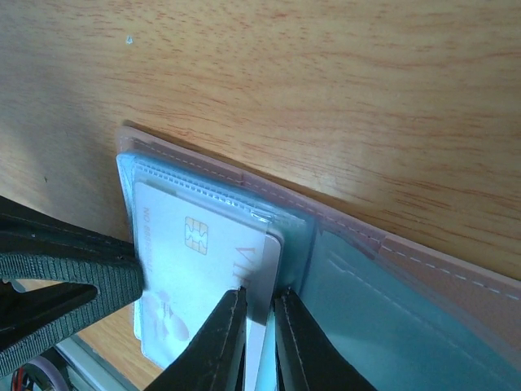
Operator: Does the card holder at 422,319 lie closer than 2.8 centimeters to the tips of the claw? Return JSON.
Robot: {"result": false}
